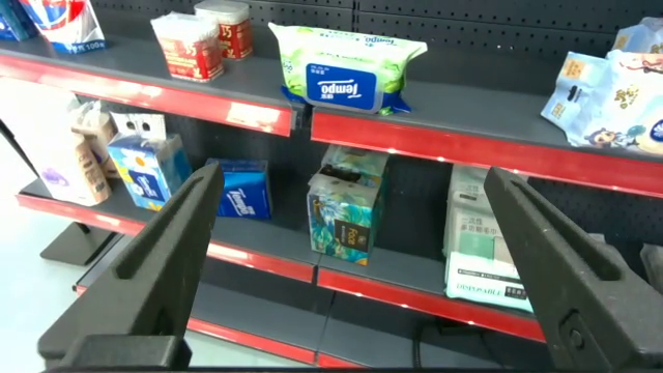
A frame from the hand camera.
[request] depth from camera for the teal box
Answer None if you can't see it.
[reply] 25.6 inches
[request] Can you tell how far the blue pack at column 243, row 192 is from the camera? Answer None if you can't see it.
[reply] 31.5 inches
